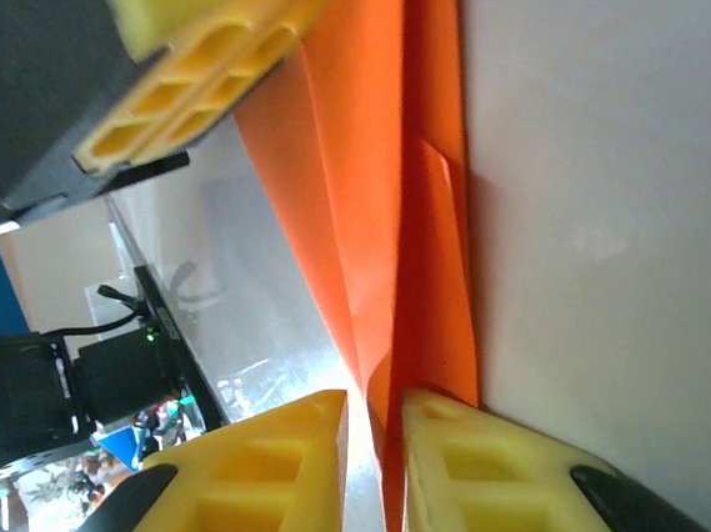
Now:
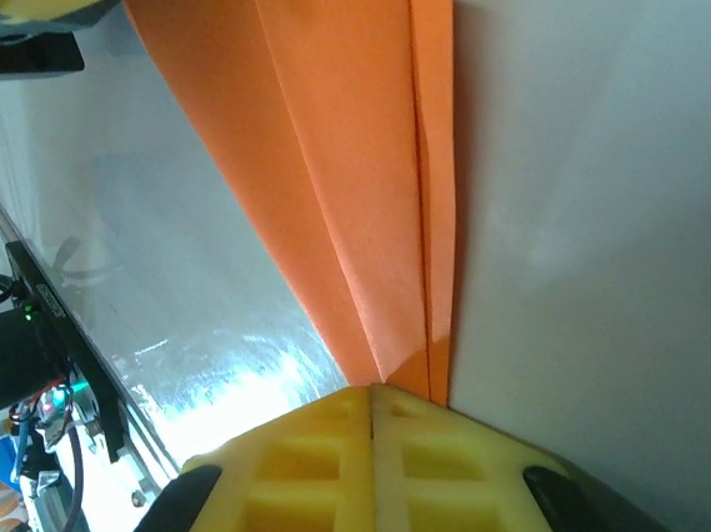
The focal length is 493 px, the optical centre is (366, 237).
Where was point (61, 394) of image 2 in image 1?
[174, 406]
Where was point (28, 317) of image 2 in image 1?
[150, 338]
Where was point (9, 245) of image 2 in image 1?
[136, 269]
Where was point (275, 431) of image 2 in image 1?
on the gripper
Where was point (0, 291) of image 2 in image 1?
[130, 311]
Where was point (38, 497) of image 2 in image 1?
hidden
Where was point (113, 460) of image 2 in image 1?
hidden
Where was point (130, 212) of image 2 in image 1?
[229, 265]
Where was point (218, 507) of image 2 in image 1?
on the gripper
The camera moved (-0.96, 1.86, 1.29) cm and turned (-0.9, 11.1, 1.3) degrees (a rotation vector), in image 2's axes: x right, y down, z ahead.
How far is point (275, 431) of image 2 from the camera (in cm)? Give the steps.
Same point in image 1: it moves with the camera, so can't triangulate
Estimated depth ≈ 7.3 cm
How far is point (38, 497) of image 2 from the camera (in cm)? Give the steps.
Same point in image 1: hidden, so can't triangulate
Estimated depth ≈ 64.1 cm
